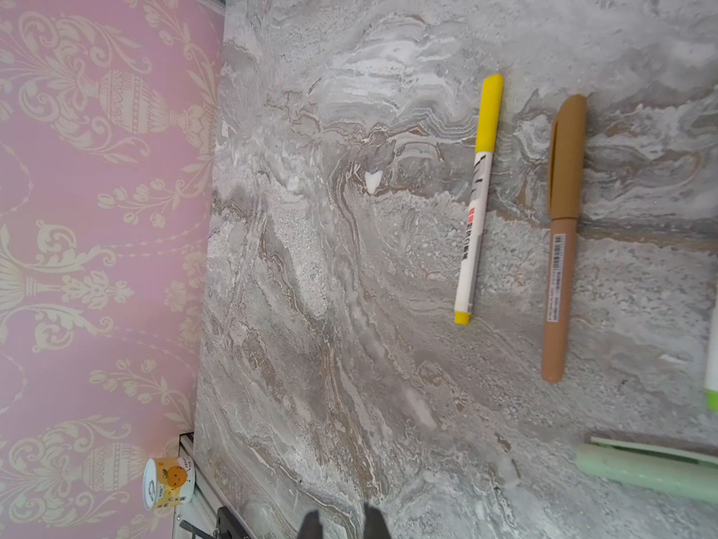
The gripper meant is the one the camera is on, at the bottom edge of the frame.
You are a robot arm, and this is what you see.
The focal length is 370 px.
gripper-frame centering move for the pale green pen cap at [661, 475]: 14 cm to the right, 4 cm down.
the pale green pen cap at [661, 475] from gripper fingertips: 15 cm.
